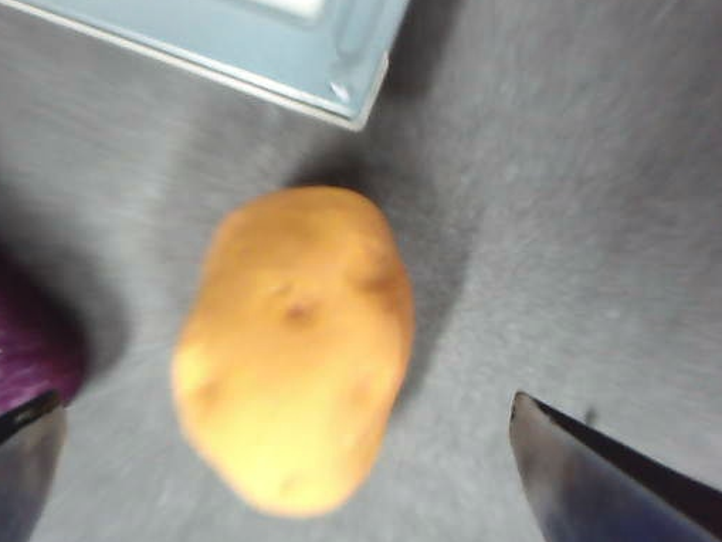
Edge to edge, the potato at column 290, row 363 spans 0.058 metres.
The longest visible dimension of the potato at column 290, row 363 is 0.087 metres.
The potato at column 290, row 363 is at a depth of 0.153 metres.
